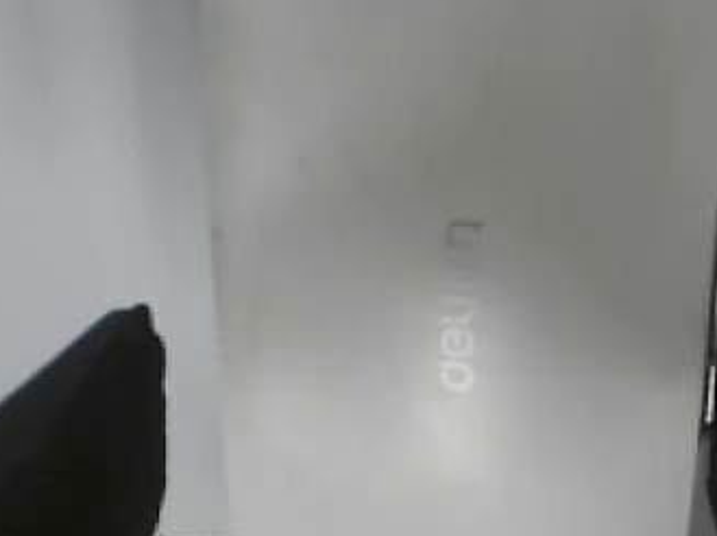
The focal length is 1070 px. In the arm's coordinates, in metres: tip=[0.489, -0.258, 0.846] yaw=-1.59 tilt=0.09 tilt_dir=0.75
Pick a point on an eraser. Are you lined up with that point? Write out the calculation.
Eraser: at (471, 195)
Where the gripper would land: (436, 326)
Offset right in the image ≈ 0.005 m
Offset up in the image ≈ 0.017 m
Image right, in the arm's axes = (cos(yaw), sin(yaw)) = (cos(-1.59), sin(-1.59)) = (-0.019, -1.000)
Image up, in the arm's axes = (-sin(yaw), cos(yaw)) = (1.000, -0.019)
Move = offset right × image right + offset up × image up = 0.005 × (-0.019, -1.000) + 0.017 × (1.000, -0.019) = (0.017, -0.005) m
Target = tip + move = (0.489, -0.258) + (0.017, -0.005) = (0.506, -0.263) m
Length of the move = √(0.017² + (-0.005)²) = 0.018 m
Lined up (within 0.02 m)? 0.018 < 0.02, so yes
